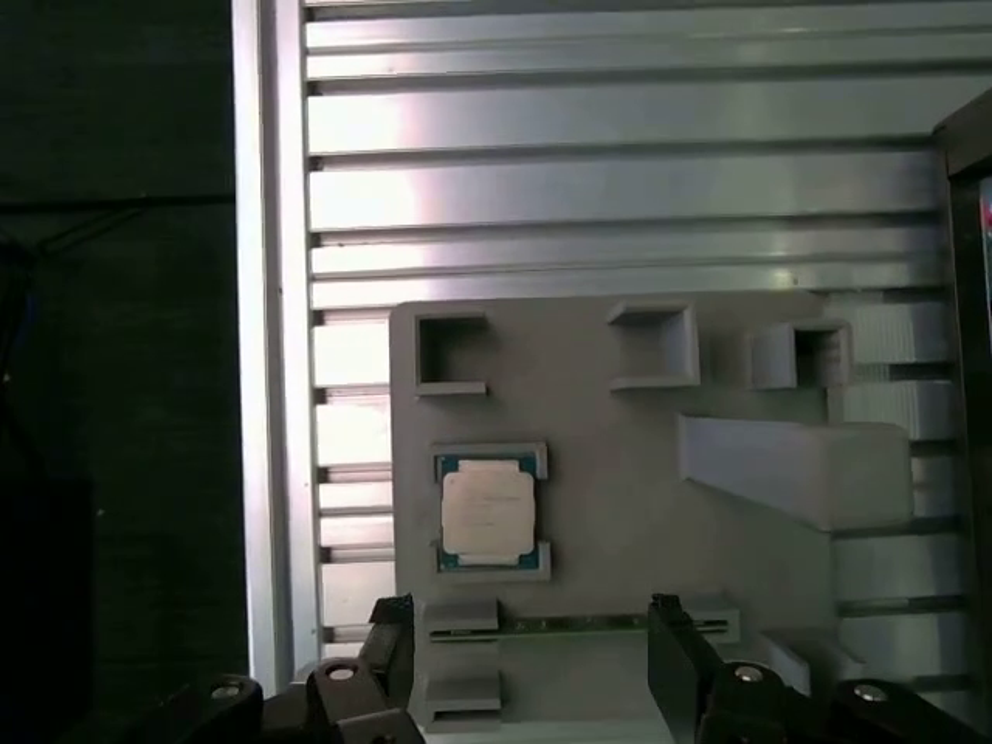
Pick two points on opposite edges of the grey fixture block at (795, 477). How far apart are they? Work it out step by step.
Physical size ~ 2.7 cm
Opposite edges: (794, 518), (797, 424)
Size in pixels = sqrt((797 - 794)**2 + (518 - 424)**2) = 94 px
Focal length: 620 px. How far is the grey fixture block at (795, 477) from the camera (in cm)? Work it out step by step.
Depth = focal length * physical size / size in pixels = 620 * 2.7 / 94 = 17.8 cm
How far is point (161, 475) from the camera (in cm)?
113.5
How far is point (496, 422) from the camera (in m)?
0.304
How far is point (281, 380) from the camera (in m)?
0.313
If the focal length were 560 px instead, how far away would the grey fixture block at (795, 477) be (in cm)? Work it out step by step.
Depth = focal length * physical size / size in pixels = 560 * 2.7 / 94 = 16.1 cm
